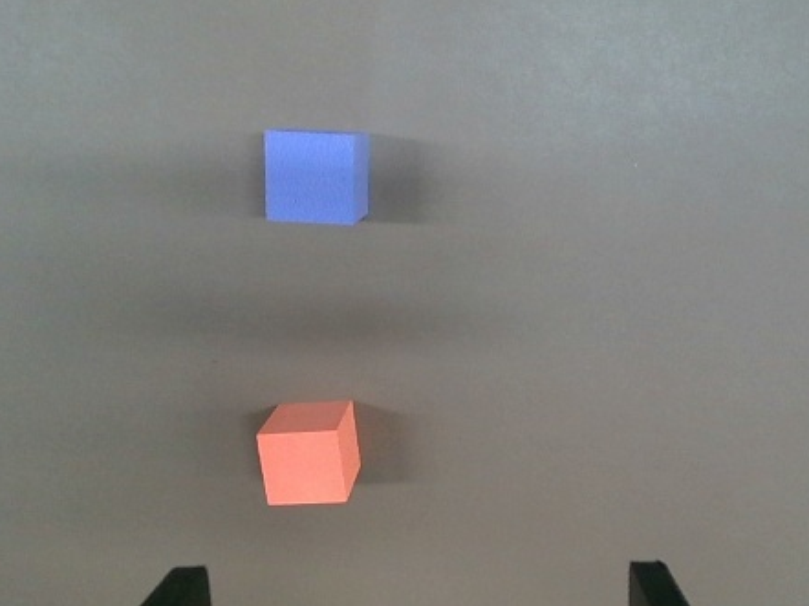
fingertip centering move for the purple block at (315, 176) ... 8.7 cm to the left, 11.7 cm up
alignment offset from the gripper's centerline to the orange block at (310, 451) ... 10.3 cm to the left, 8.2 cm down
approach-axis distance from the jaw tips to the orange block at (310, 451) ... 35.9 cm
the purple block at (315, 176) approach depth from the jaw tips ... 32.2 cm
